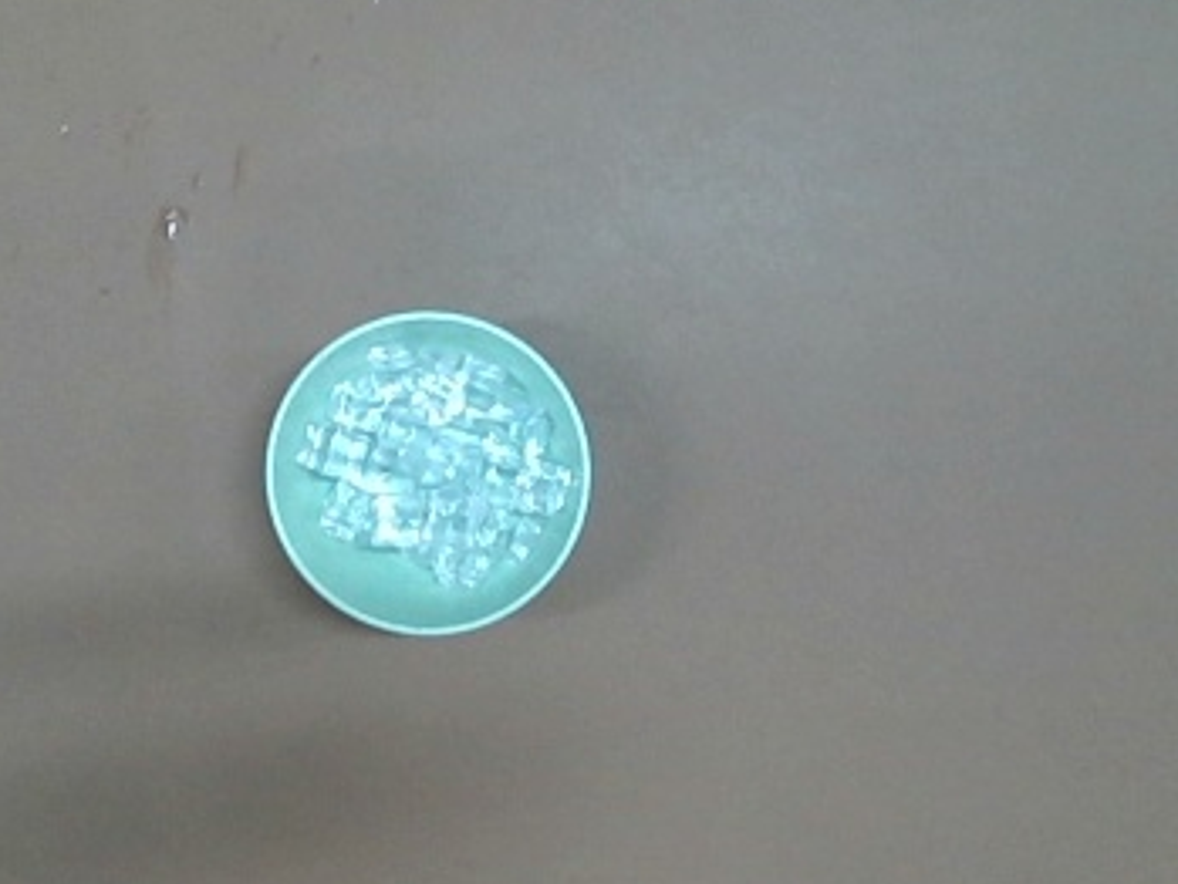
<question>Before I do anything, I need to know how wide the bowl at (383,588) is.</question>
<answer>~13.8 cm</answer>
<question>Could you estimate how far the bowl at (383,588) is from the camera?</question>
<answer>~57.5 cm</answer>
